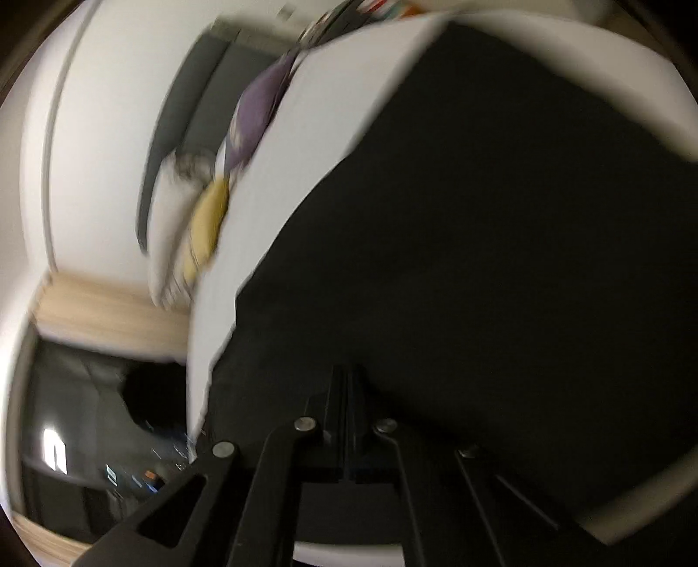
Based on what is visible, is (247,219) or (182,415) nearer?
(247,219)

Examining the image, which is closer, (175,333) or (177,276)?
(177,276)

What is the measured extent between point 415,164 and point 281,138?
1.476 ft

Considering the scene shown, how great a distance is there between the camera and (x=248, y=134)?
687 millimetres

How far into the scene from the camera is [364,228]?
15.4 cm

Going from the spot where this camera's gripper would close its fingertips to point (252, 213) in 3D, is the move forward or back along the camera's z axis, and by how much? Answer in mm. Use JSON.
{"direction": "forward", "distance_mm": 346}

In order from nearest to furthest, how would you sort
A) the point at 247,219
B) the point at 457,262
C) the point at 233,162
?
the point at 457,262
the point at 247,219
the point at 233,162

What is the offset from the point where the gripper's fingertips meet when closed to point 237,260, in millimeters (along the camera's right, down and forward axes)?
(-219, -120, 381)

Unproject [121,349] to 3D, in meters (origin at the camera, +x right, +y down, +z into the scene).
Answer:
(-1.883, 0.402, 1.670)

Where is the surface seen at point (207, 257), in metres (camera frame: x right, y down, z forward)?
(-0.512, -0.167, 0.909)

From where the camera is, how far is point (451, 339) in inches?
4.06

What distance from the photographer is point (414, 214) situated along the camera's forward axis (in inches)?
5.05

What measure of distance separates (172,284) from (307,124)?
1772 millimetres

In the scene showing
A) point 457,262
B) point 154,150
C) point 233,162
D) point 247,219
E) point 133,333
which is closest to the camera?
point 457,262

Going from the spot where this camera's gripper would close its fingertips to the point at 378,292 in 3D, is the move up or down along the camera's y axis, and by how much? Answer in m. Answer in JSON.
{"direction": "up", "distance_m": 0.041}

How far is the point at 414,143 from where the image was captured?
13.4 centimetres

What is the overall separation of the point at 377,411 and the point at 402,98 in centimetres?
19.1

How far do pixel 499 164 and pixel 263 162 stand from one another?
0.596 m

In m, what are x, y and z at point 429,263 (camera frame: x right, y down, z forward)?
(0.039, -0.018, 0.120)

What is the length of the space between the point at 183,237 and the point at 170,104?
101.9cm

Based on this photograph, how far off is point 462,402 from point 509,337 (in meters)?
0.030

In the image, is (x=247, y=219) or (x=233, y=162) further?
(x=233, y=162)

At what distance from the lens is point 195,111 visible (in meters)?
1.290

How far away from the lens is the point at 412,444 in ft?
0.232

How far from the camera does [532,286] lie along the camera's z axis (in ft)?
0.266

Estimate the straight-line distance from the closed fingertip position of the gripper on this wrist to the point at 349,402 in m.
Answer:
0.033

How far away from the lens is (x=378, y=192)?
149 millimetres
